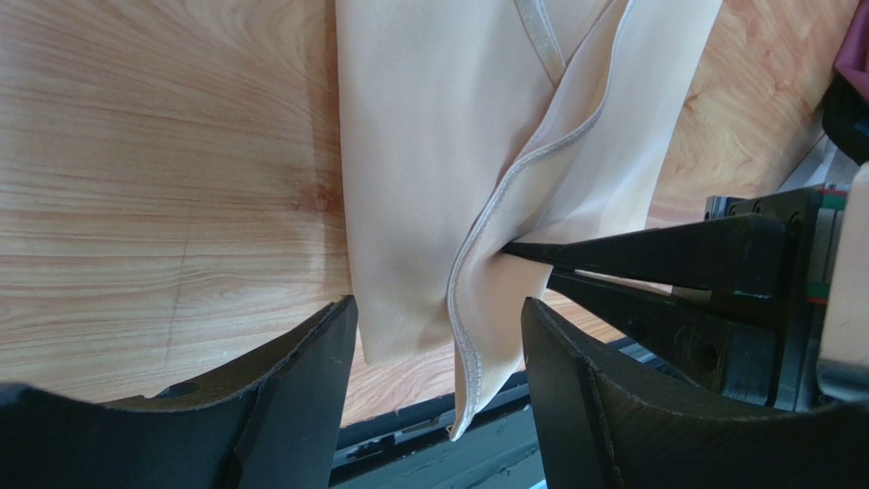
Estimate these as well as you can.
Q: Should the end effector go left or right so it's aligned with the fabric located at (499, 153)?
A: Right.
Q: how far do I still have to push forward to be even with the fabric located at (499, 153)
Report lengths in cm.
A: 7.1 cm.
